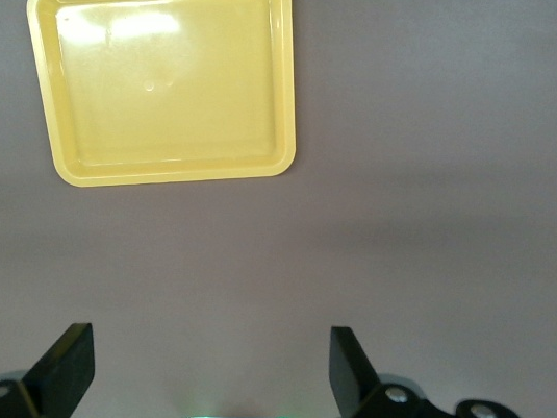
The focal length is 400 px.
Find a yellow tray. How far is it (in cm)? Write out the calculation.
Location: (163, 68)
Edge pixels: (41, 84), (291, 69)
Size in the image = √((291 − 41)² + (84 − 69)²) = 250 px
Actual size ≈ 33.1 cm
Distance = focal length × actual size / size in the image = 400 × 33.1 / 250 = 53.0 cm
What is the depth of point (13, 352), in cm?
66.7
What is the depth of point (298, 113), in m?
0.562
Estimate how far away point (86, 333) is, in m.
0.145
